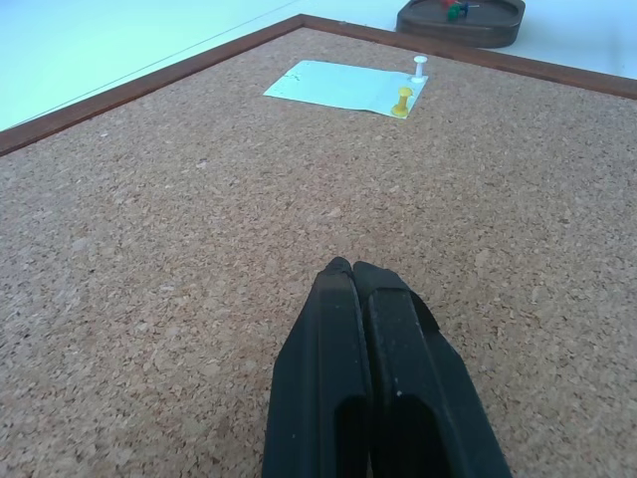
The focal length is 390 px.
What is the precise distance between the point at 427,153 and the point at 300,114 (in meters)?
0.064

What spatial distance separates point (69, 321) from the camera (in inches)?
4.21

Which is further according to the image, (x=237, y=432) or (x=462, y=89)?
(x=462, y=89)

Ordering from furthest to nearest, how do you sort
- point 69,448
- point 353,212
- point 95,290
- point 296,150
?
point 296,150 > point 353,212 > point 95,290 > point 69,448

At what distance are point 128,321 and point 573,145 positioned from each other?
176mm

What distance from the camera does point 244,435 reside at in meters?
0.085

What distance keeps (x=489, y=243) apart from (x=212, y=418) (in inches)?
3.67

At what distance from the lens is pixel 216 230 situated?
13.0cm

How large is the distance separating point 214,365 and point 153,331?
21 mm

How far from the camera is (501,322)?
4.04 inches

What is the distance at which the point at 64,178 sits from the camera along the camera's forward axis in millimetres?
155

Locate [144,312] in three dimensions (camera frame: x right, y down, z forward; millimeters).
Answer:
(-48, 20, 108)

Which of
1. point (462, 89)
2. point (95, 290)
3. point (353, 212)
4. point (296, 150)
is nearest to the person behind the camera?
point (95, 290)

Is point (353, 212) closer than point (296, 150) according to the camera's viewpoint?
Yes

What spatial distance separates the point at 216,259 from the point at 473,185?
94mm

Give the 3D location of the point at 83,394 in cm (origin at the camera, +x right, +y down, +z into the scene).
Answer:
(-5.6, 3.6, 9.2)

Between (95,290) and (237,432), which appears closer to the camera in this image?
(237,432)

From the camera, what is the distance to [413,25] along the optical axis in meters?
0.285

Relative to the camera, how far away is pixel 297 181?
0.483 feet

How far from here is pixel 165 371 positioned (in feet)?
0.314

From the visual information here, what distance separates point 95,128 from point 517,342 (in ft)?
0.634

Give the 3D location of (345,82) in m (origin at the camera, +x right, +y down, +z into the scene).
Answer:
(0.014, -0.086, 0.209)

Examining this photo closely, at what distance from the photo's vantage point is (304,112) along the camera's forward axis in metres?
0.186
